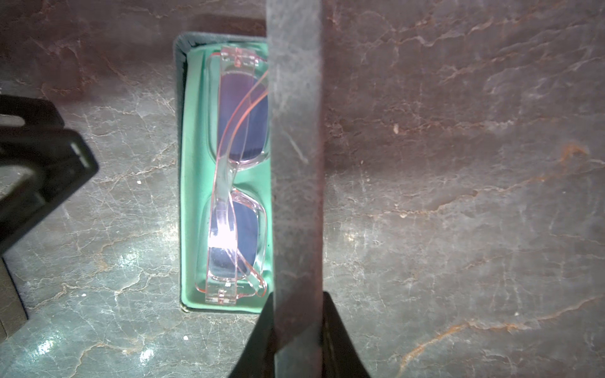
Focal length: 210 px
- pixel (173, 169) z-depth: 16.8 cm.
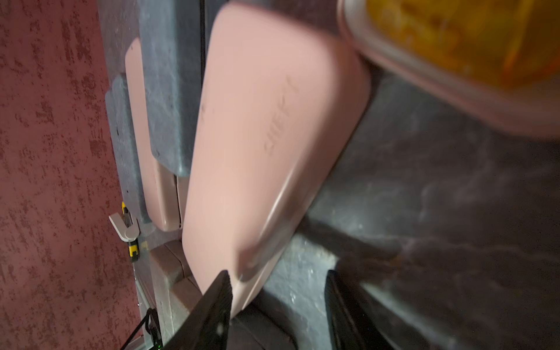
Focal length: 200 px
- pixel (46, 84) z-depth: 40.9 cm.
